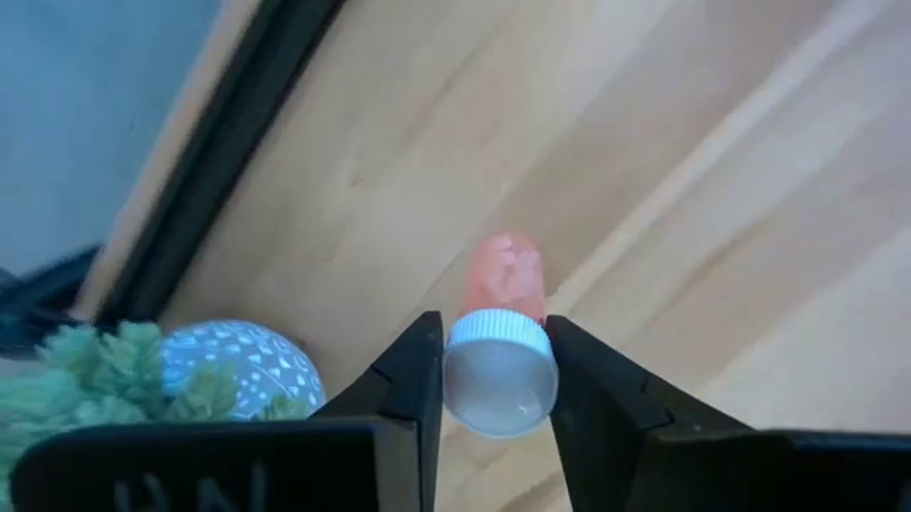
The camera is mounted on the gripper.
How much jaw opening does the small pink medicine bottle require, in centimetres? 2.0
Which would the camera see as farther away: the small pink medicine bottle or the patterned white pot? patterned white pot
